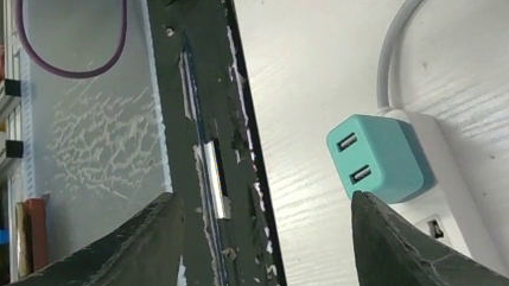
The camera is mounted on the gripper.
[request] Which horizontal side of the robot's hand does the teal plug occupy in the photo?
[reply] Right.
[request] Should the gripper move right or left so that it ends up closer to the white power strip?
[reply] Right.
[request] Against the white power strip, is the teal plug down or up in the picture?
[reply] Up.
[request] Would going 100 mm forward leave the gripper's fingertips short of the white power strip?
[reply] No.
